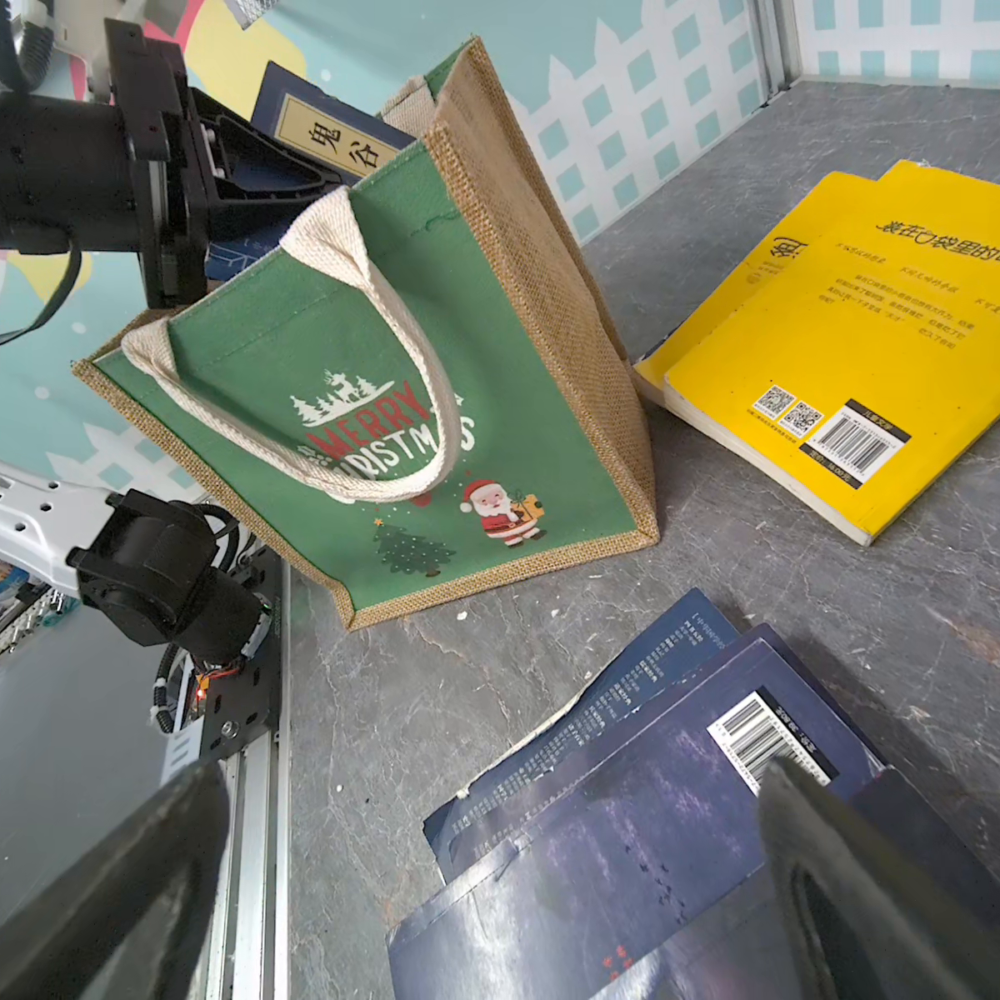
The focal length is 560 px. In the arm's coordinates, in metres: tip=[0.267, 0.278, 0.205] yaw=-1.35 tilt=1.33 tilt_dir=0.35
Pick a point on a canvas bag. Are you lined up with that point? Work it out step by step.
Canvas bag: pixel (387, 393)
Spot straight below the gripper: (706, 965)
Offset right in the picture ≈ -0.085 m
Offset up in the picture ≈ 0.216 m
Picture right, in the arm's axes = (cos(yaw), sin(yaw)) = (cos(-1.35), sin(-1.35)) = (0.219, -0.976)
Picture up, in the arm's axes = (-sin(yaw), cos(yaw)) = (0.976, 0.219)
Move = offset right × picture right + offset up × picture up = -0.085 × (0.219, -0.976) + 0.216 × (0.976, 0.219) = (0.192, 0.130) m
Target = tip + move = (0.267, 0.278) + (0.192, 0.130) = (0.459, 0.408) m
Distance to move = √(0.192² + 0.130²) = 0.232 m
Lined up (within 0.02 m)? 0.232 ≥ 0.02, so no
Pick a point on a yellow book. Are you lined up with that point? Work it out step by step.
Yellow book: pixel (854, 377)
Spot straight below the gripper: (706, 965)
Offset right in the picture ≈ 0.141 m
Offset up in the picture ≈ 0.229 m
Picture right, in the arm's axes = (cos(yaw), sin(yaw)) = (cos(-1.35), sin(-1.35)) = (0.219, -0.976)
Picture up, in the arm's axes = (-sin(yaw), cos(yaw)) = (0.976, 0.219)
Move = offset right × picture right + offset up × picture up = 0.141 × (0.219, -0.976) + 0.229 × (0.976, 0.219) = (0.254, -0.087) m
Target = tip + move = (0.267, 0.278) + (0.254, -0.087) = (0.521, 0.191) m
Distance to move = √(0.254² + (-0.087)²) = 0.268 m
Lined up (within 0.02 m)? 0.268 ≥ 0.02, so no
